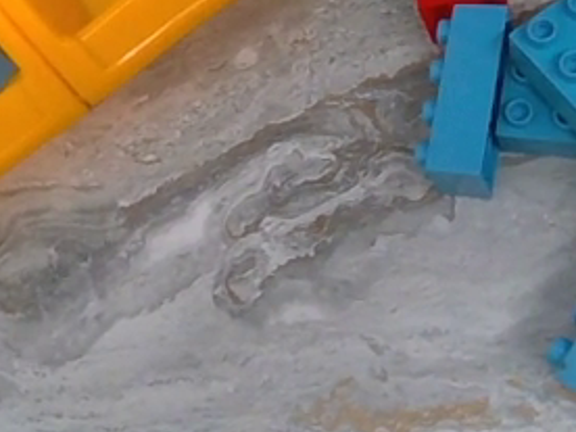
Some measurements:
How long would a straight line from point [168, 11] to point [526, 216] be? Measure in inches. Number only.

6.4

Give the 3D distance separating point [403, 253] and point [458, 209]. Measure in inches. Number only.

1.0

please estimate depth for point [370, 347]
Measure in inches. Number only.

12.2

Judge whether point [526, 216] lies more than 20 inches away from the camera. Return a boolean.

false

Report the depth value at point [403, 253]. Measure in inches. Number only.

12.3

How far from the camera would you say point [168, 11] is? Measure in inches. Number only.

13.2

